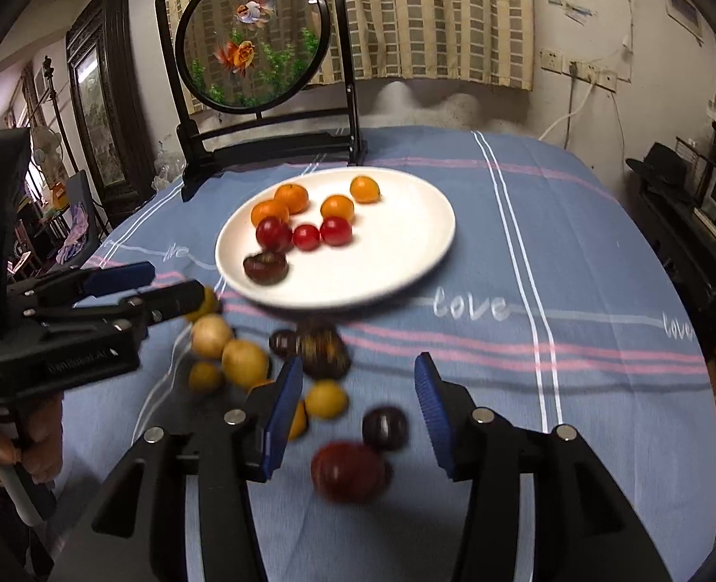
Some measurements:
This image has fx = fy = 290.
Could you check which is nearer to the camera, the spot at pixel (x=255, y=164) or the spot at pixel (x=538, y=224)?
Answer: the spot at pixel (x=538, y=224)
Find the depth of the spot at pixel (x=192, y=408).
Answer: ~0.194m
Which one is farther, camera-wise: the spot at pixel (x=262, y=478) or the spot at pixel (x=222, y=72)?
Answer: the spot at pixel (x=222, y=72)
